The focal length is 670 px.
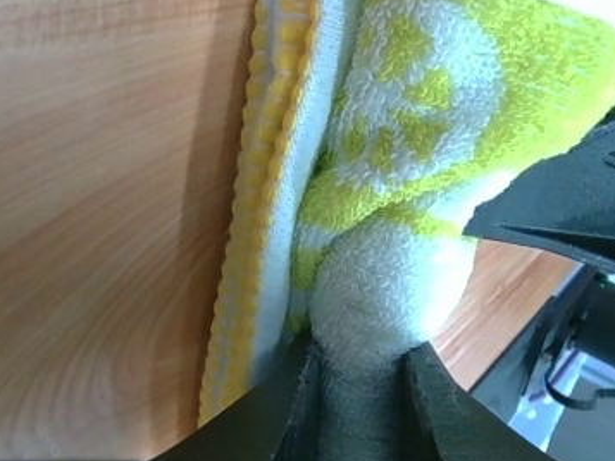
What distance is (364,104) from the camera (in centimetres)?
11.0

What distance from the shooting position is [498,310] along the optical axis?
34.7 centimetres

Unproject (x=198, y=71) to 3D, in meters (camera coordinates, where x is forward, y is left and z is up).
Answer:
(0.108, 0.017, 0.025)

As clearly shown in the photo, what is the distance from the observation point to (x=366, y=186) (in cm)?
11.3

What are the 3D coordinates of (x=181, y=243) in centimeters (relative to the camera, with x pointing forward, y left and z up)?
(12.2, 2.2, -0.2)

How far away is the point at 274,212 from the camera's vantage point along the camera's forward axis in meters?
0.118

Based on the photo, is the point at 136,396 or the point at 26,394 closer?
the point at 26,394

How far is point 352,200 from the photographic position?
0.377ft

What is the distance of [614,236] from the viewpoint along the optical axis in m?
0.147

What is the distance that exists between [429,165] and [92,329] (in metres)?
0.061

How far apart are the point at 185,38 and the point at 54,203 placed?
1.22 inches

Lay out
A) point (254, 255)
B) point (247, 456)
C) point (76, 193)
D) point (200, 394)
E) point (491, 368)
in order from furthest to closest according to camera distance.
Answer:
point (491, 368)
point (200, 394)
point (254, 255)
point (76, 193)
point (247, 456)

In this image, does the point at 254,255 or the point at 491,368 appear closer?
the point at 254,255

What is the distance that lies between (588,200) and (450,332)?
159 millimetres

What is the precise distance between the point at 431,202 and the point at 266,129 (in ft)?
0.101

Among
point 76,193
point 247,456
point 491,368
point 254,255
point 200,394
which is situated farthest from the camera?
point 491,368

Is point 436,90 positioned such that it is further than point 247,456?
Yes

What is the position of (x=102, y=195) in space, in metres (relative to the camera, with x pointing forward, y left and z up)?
(0.103, 0.030, 0.005)

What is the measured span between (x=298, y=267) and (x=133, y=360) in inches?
1.36

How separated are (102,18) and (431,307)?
2.78 inches

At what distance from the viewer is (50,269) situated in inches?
3.97

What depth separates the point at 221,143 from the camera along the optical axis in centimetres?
11.9

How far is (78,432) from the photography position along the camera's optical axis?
12.0 centimetres
